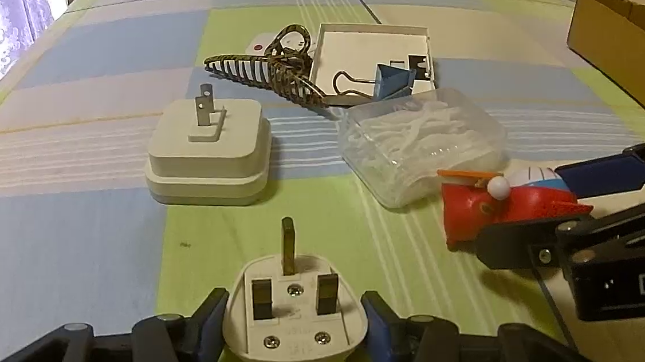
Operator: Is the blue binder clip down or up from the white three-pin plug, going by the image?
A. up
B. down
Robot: A. up
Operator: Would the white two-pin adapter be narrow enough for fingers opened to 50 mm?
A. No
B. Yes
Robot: A. No
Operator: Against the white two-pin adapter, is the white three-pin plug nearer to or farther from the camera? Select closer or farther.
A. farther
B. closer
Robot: B. closer
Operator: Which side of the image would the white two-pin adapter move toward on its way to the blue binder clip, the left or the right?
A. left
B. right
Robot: B. right
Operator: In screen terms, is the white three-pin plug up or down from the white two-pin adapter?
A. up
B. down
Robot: B. down
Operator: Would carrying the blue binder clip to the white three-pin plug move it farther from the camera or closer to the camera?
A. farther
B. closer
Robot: B. closer
